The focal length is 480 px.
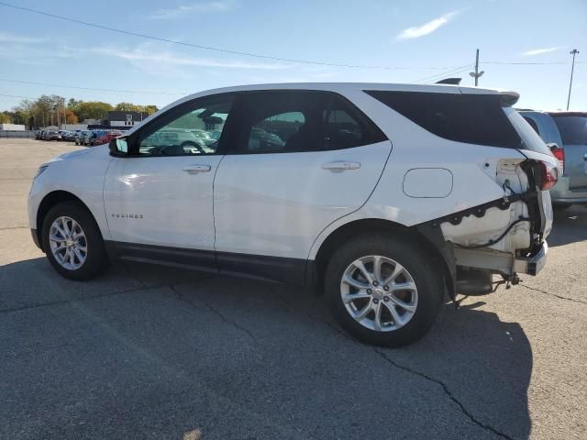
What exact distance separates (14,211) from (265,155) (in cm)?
677

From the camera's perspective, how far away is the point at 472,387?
2.96 meters

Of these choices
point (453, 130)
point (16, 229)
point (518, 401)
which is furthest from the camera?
point (16, 229)

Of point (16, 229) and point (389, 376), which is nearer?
point (389, 376)

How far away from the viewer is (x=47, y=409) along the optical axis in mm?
2645

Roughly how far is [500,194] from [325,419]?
1775 mm

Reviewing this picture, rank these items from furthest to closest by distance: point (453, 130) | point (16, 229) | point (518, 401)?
point (16, 229) > point (453, 130) > point (518, 401)

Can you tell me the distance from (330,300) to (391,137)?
1.27 meters

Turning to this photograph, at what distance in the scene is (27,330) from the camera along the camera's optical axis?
11.9ft

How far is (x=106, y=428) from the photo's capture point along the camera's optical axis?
249 cm

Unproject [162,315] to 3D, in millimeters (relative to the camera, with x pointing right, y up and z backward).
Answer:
(-1087, -797, -3984)

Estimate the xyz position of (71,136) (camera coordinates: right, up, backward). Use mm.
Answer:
(-28948, 10923, -62375)

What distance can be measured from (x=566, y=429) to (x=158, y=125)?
3756mm

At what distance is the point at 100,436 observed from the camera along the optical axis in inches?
95.6

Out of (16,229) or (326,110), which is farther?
(16,229)

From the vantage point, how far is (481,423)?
102 inches

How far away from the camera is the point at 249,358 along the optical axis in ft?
10.7

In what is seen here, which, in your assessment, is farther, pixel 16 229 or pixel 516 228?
pixel 16 229

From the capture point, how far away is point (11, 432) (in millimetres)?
2439

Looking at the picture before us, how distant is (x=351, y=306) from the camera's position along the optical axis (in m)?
3.53

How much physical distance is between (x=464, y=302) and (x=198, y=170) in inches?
105

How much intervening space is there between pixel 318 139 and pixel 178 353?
1.84 meters

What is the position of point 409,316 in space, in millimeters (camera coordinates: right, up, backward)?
(813, -678, -3357)
